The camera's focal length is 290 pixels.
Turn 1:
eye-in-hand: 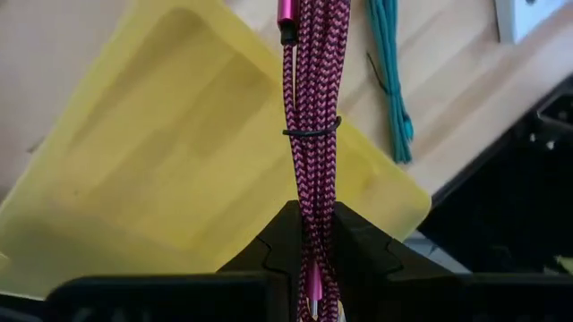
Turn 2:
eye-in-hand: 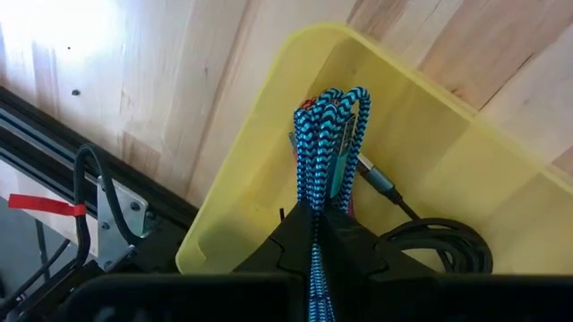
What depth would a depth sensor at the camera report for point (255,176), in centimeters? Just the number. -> 21.9
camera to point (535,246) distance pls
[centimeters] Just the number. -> 17.8
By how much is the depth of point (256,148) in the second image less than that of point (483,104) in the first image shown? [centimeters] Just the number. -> 11.4
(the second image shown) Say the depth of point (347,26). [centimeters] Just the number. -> 15.2
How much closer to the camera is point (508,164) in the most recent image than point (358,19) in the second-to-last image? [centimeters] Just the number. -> 6.3
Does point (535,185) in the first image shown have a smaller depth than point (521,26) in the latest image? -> No.
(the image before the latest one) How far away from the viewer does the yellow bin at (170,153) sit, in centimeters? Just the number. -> 21.6
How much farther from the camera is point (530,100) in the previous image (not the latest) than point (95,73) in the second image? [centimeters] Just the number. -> 12.1
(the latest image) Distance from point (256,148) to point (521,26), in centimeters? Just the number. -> 15.9
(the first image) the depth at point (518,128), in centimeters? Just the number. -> 34.7
